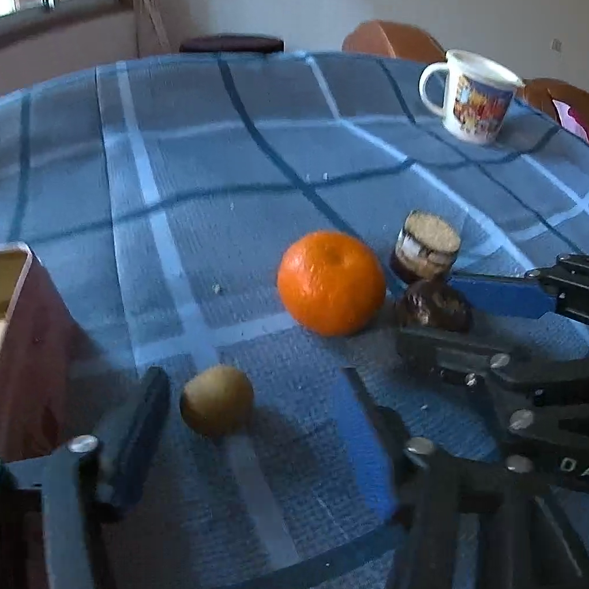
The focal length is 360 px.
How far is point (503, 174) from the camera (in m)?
0.28
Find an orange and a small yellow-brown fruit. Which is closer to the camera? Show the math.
Orange: at (331, 282), depth ≈ 13.5 cm
Small yellow-brown fruit: at (216, 400), depth ≈ 11.1 cm
Depths: 11.1 < 13.5
Closer to the camera: small yellow-brown fruit
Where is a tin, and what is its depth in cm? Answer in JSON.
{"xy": [14, 346], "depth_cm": 9.9}
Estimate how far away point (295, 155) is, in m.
0.27
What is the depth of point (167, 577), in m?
0.08
